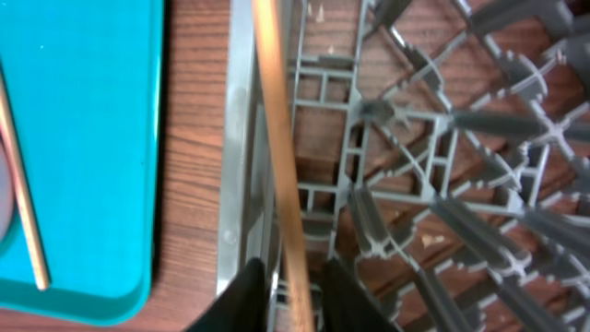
How far am I from the wooden chopstick at column 38, row 259, measured at the fingertips (metres)? No need to be exact. Digits only. 0.26
